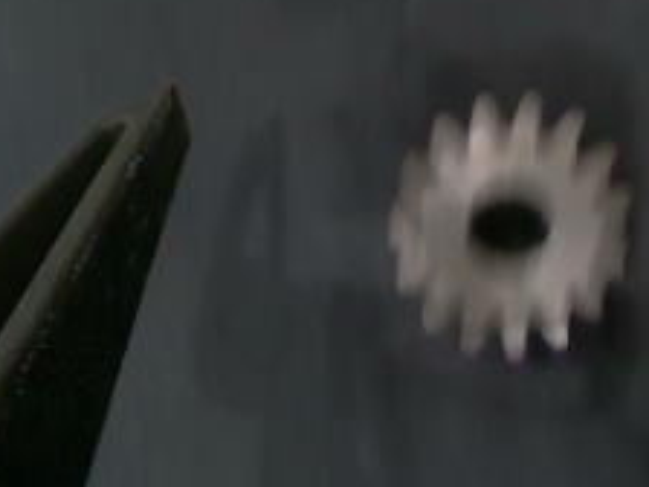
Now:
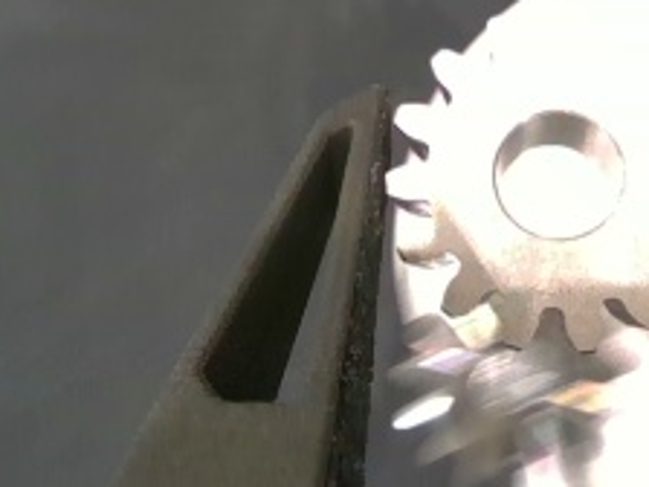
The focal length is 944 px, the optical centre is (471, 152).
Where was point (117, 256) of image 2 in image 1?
out of view
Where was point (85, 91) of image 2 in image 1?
out of view
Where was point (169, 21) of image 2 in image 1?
out of view
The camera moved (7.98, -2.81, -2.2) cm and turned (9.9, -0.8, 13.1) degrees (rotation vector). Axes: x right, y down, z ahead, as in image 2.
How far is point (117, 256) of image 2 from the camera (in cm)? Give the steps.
Same point in image 1: out of view, so can't triangulate
Depth ~ 21.3 cm
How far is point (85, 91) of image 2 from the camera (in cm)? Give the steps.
Same point in image 1: out of view, so can't triangulate
Depth ~ 21.8 cm
